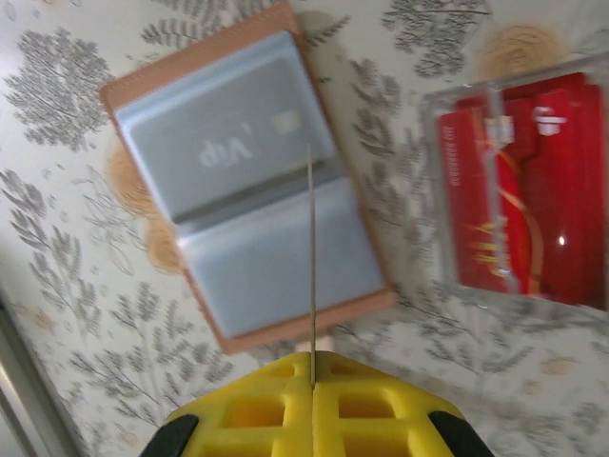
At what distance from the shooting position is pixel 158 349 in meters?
0.228

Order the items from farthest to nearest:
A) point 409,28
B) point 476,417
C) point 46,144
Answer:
1. point 476,417
2. point 46,144
3. point 409,28

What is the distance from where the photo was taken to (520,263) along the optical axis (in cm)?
15.9

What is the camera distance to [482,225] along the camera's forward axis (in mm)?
168

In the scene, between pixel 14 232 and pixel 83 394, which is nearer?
pixel 14 232

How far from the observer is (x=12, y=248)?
0.715ft

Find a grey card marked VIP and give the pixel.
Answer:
[227,148]

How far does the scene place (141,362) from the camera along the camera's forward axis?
23.1cm

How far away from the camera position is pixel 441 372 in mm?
216

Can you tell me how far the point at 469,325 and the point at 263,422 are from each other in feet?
0.556

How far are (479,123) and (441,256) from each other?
7.3cm

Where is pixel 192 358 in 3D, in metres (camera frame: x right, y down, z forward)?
(-0.070, 0.080, 0.227)

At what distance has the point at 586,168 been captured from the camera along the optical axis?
0.132m

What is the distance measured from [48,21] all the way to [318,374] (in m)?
0.216

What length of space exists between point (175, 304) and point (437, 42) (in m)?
0.196

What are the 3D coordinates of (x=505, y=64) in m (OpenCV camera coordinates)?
(0.092, -0.076, 0.171)

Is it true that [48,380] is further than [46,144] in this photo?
Yes

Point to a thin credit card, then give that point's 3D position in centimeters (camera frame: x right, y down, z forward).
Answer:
(249, 129), at (-2.7, -4.7, 17.7)

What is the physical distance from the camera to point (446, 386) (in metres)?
0.218

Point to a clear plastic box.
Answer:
(523, 224)
